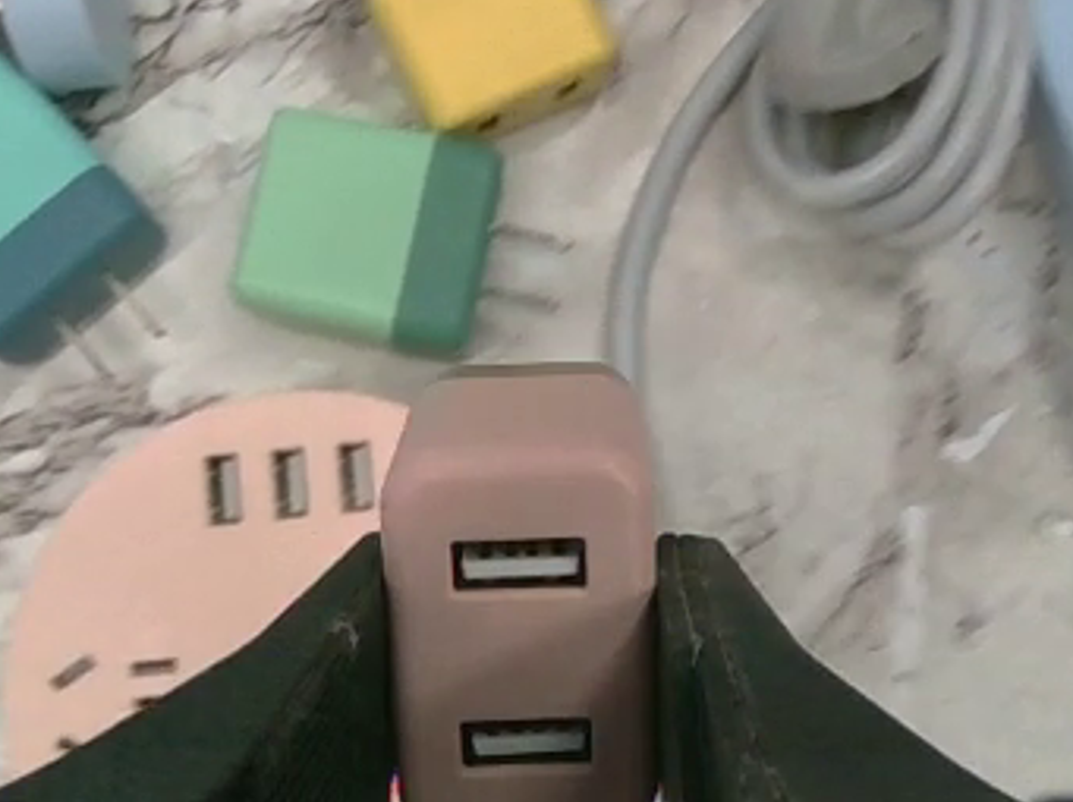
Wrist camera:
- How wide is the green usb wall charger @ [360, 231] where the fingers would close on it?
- 0.044 meters
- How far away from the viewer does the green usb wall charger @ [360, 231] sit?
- 0.257 meters
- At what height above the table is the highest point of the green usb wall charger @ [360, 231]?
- 0.027 meters
